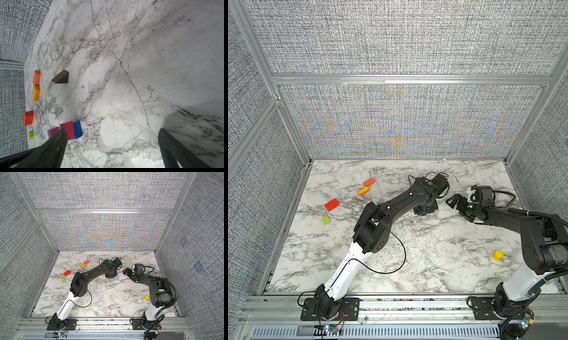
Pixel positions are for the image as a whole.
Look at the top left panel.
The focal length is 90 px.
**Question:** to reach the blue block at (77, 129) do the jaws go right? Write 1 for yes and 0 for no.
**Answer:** 0

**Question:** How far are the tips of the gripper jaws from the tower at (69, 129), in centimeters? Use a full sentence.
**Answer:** Measured at the fingertips, my distance to the tower at (69, 129) is 12.5 centimeters.

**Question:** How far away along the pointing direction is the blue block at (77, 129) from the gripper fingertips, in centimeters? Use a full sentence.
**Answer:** In the gripper's forward direction, the gap from the tips to the blue block at (77, 129) measures 6.9 centimeters.

